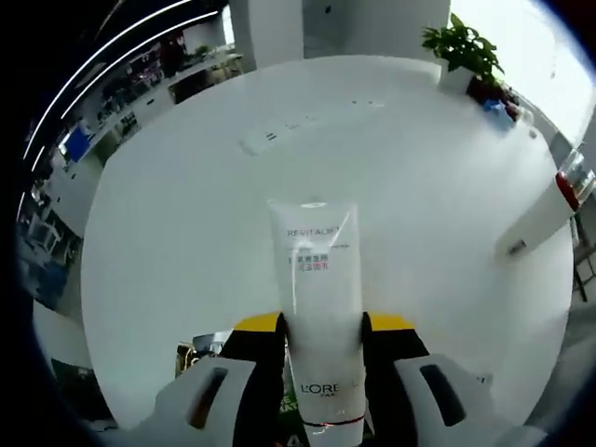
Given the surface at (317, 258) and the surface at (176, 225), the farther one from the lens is the surface at (176, 225).
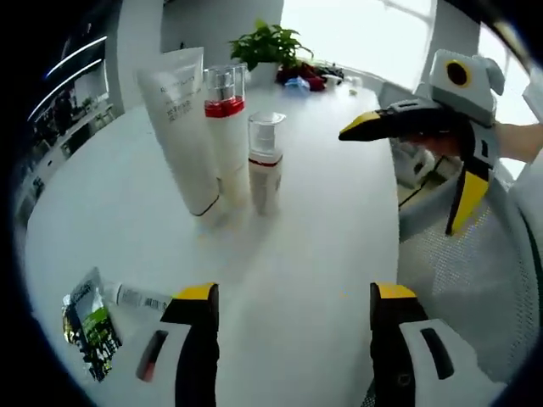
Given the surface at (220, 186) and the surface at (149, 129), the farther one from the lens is the surface at (149, 129).
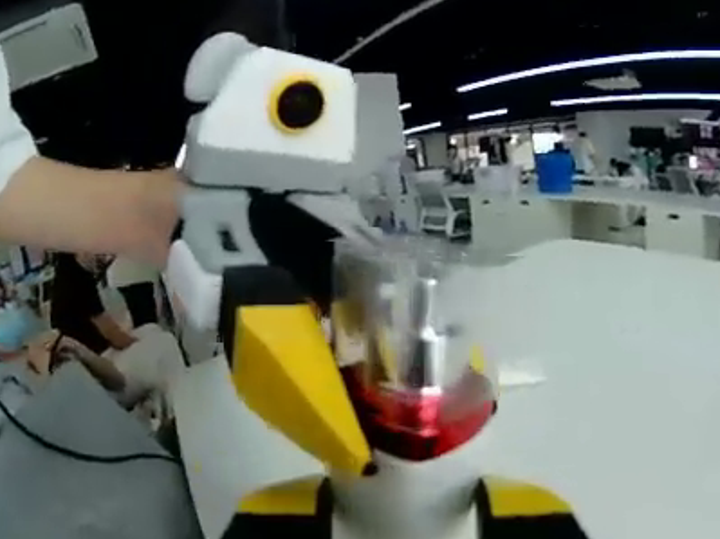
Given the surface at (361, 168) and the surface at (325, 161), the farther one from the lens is the surface at (361, 168).
